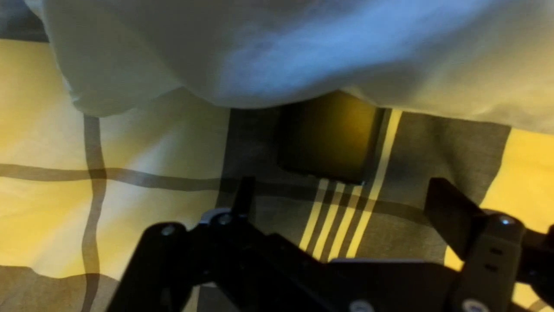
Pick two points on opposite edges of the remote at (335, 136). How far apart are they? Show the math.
Physical size ~ 6.0 cm
Edges: (277, 123), (381, 147)
Apparent size = sqrt((381 - 277)**2 + (147 - 123)**2) = 107 px
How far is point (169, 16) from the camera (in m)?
0.09
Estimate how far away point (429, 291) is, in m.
0.08
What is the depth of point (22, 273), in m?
0.23
